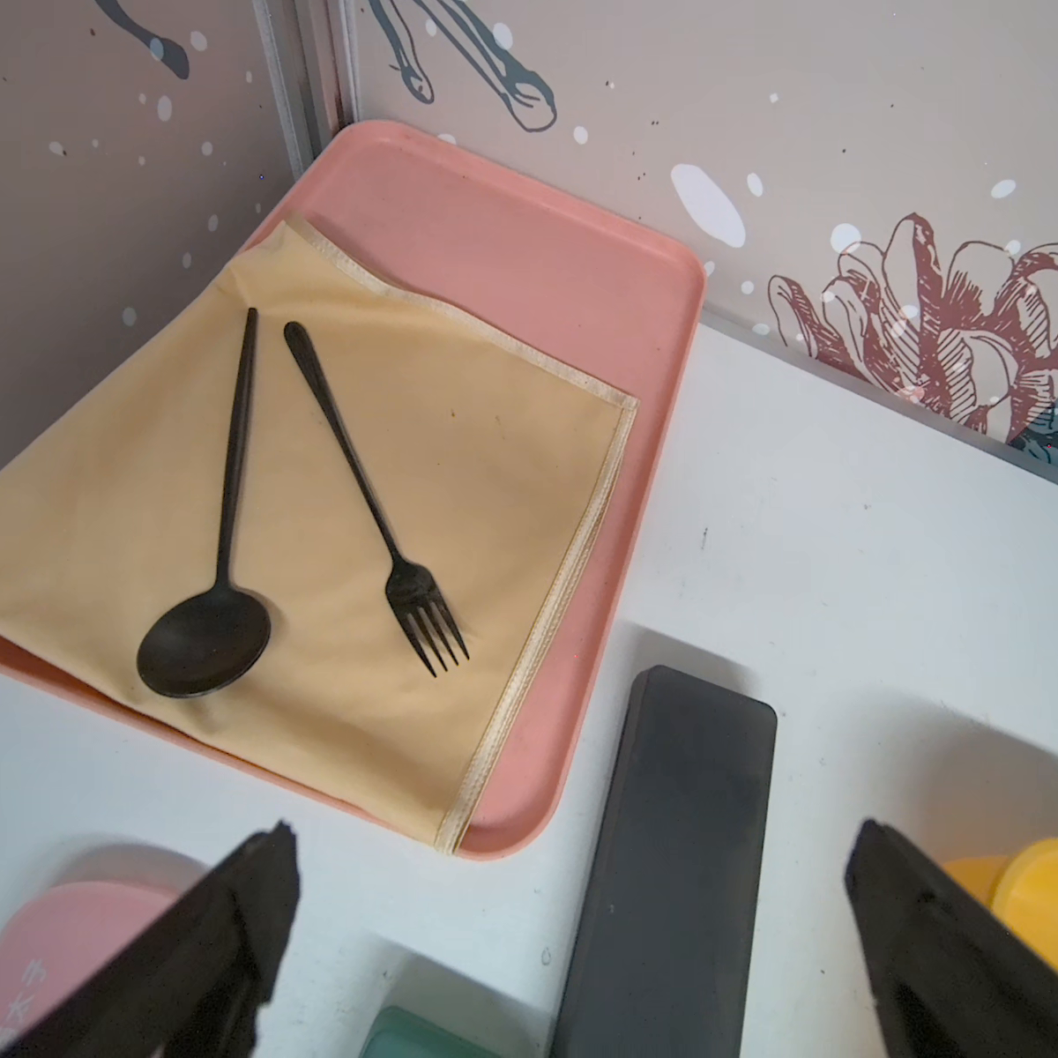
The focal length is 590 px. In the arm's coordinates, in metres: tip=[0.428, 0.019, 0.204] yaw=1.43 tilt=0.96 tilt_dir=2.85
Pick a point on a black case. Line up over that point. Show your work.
Black case: pixel (663, 870)
Spot straight below the gripper: (488, 846)
Gap right in the image ≈ 0.074 m
Gap up in the image ≈ -0.009 m
Image right, in the arm's axes = (cos(yaw), sin(yaw)) = (cos(1.43), sin(1.43)) = (0.140, 0.990)
Image up, in the arm's axes = (-sin(yaw), cos(yaw)) = (-0.990, 0.140)
Move = gap right × image right + gap up × image up = 0.074 × (0.140, 0.990) + (-0.009) × (-0.990, 0.140) = (0.019, 0.072) m
Goal = tip + move = (0.428, 0.019) + (0.019, 0.072) = (0.447, 0.091) m
Length of the move = √(0.019² + 0.072²) = 0.074 m
Lined up to begin with (within 0.02 m)? 0.074 ≥ 0.02, so no
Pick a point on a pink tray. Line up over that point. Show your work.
Pink tray: pixel (544, 257)
Spot straight below the gripper: (488, 846)
Gap right in the image ≈ 0.016 m
Gap up in the image ≈ 0.335 m
Image right, in the arm's axes = (cos(yaw), sin(yaw)) = (cos(1.43), sin(1.43)) = (0.140, 0.990)
Image up, in the arm's axes = (-sin(yaw), cos(yaw)) = (-0.990, 0.140)
Move = gap right × image right + gap up × image up = 0.016 × (0.140, 0.990) + 0.335 × (-0.990, 0.140) = (-0.329, 0.063) m
Goal = tip + move = (0.428, 0.019) + (-0.329, 0.063) = (0.099, 0.082) m
Length of the move = √((-0.329)² + 0.063²) = 0.335 m
Lined up to begin with (within 0.02 m)? 0.335 ≥ 0.02, so no
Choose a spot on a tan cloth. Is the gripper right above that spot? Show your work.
Tan cloth: pixel (473, 475)
Spot straight below the gripper: (488, 846)
Gap right in the image ≈ -0.019 m
Gap up in the image ≈ 0.169 m
Image right, in the arm's axes = (cos(yaw), sin(yaw)) = (cos(1.43), sin(1.43)) = (0.140, 0.990)
Image up, in the arm's axes = (-sin(yaw), cos(yaw)) = (-0.990, 0.140)
Move = gap right × image right + gap up × image up = -0.019 × (0.140, 0.990) + 0.169 × (-0.990, 0.140) = (-0.170, 0.005) m
Goal = tip + move = (0.428, 0.019) + (-0.170, 0.005) = (0.258, 0.024) m
Length of the move = √((-0.170)² + 0.005²) = 0.170 m
Lined up (within 0.02 m)? 0.170 ≥ 0.02, so no
